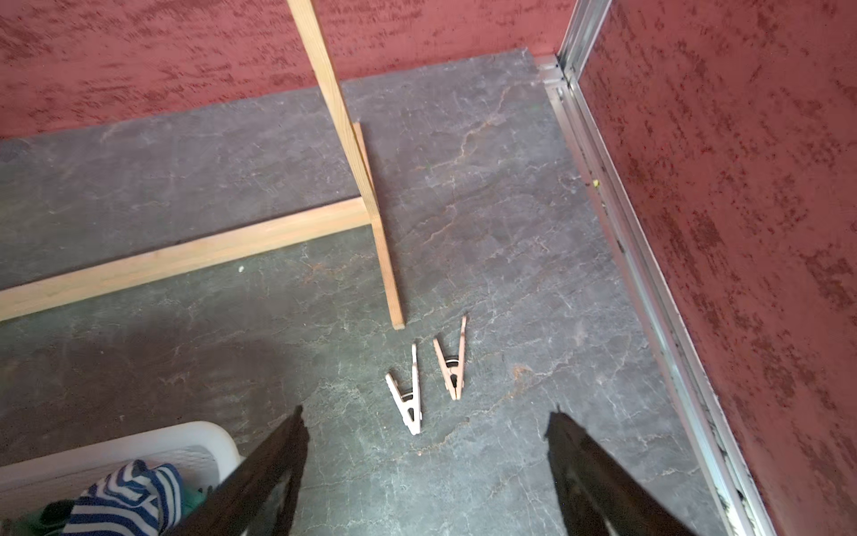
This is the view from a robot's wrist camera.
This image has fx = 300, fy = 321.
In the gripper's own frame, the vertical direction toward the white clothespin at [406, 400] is down.
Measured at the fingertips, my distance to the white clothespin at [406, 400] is 230 mm.
